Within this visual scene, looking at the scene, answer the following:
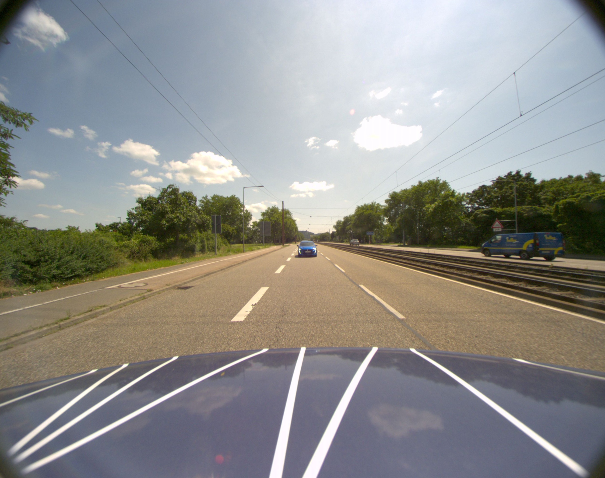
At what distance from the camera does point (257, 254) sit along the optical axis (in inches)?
927

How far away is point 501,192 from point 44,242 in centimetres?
5078

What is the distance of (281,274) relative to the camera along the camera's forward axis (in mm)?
10435

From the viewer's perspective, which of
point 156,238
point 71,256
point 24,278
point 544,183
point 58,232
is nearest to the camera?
point 24,278

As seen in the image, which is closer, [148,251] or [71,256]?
[71,256]

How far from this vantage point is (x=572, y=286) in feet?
22.2

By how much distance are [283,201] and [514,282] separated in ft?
169

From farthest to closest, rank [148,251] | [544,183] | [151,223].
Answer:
[544,183] → [151,223] → [148,251]

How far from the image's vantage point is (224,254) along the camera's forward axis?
20818 millimetres

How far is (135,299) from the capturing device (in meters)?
6.05

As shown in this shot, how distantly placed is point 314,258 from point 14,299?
50.6 ft

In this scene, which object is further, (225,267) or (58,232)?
(58,232)

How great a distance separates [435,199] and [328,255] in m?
40.1

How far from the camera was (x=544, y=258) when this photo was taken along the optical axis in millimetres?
13839

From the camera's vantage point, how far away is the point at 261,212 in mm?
66768

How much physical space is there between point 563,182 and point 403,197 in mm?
29216

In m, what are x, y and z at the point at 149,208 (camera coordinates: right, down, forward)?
(-10.94, -2.36, 15.07)

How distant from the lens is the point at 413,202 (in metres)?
57.3

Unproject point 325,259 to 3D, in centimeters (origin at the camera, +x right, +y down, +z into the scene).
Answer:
(175, 151, 1737)

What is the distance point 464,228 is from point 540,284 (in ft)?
126

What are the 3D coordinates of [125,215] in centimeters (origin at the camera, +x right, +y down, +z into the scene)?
(-1158, -169, 1383)

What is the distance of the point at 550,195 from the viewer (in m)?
31.1

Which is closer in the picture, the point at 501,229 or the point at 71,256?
the point at 71,256
